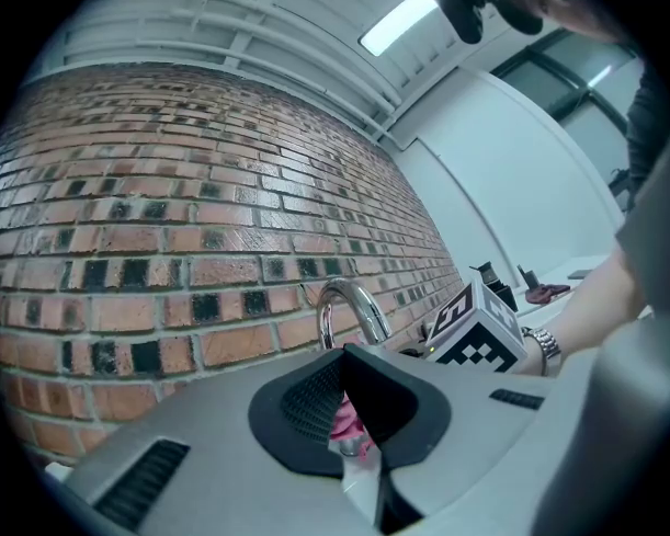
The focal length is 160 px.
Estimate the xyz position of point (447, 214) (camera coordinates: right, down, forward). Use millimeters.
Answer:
(994, -477, 1244)

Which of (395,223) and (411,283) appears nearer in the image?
(411,283)

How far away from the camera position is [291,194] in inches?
16.64

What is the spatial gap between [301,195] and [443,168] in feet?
5.099

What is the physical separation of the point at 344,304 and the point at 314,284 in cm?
8.7

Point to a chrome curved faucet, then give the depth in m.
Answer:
(367, 314), 0.133 m

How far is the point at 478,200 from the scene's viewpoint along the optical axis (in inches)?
40.22

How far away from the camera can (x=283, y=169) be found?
448 mm

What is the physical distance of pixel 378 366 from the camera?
72mm

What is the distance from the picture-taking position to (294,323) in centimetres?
28.9

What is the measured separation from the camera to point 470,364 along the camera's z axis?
0.093 m

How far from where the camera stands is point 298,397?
62mm

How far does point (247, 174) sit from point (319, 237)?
0.811ft

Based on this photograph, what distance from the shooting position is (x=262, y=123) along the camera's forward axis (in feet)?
1.616

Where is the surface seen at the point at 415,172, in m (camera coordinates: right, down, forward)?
(0.827, -0.999, 1.473)

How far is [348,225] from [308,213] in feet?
0.461

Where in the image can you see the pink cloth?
(348, 426)

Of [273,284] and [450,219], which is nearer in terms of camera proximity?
[273,284]

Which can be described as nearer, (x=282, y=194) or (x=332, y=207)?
(x=282, y=194)
